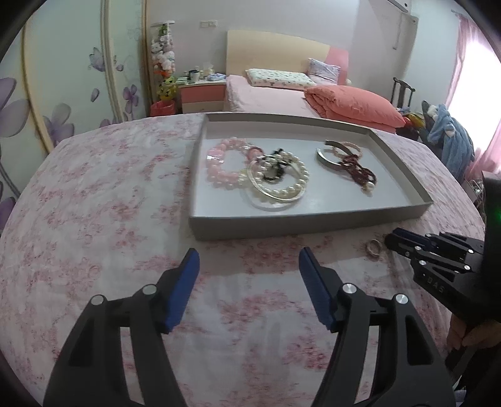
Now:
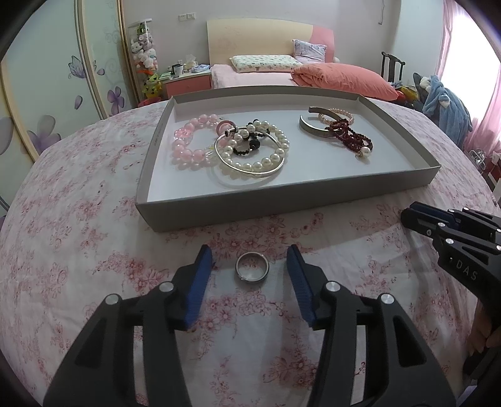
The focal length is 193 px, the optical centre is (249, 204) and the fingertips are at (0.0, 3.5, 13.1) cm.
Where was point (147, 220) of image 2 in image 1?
[194, 231]
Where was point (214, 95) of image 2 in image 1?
[242, 118]
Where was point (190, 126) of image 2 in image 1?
[222, 147]
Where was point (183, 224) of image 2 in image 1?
[223, 236]
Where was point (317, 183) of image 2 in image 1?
[331, 214]
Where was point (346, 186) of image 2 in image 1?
[353, 217]
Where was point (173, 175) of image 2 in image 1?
[209, 192]
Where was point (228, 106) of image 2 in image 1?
[253, 129]
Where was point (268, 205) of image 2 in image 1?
[291, 227]
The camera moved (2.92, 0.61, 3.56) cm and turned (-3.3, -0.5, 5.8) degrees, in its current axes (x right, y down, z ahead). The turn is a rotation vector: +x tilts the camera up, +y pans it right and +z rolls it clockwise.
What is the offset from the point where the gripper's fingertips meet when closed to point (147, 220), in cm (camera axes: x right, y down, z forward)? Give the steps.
In image 1: (194, 231)
Lens distortion: too large to triangulate
Estimated depth ≈ 12.3 cm
Right of the camera ≈ -7.3 cm
Down from the camera ≈ 1.2 cm
From the fingertips = (right, down, depth) − fingertips = (-7.3, 1.2, 12.3) − (0.0, 3.5, 13.1) = (-7.3, -2.3, -0.8) cm
Between the fingers? no
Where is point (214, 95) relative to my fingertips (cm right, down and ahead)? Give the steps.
In image 1: (242, 118)
Lens distortion: too large to triangulate
Estimated depth ≈ 24.7 cm
Right of the camera ≈ -5.2 cm
Down from the camera ≈ -15.9 cm
From the fingertips = (right, down, depth) − fingertips = (-5.2, -15.9, 24.7) − (0.0, 3.5, 13.1) = (-5.2, -19.4, 11.6) cm
Between the fingers? no
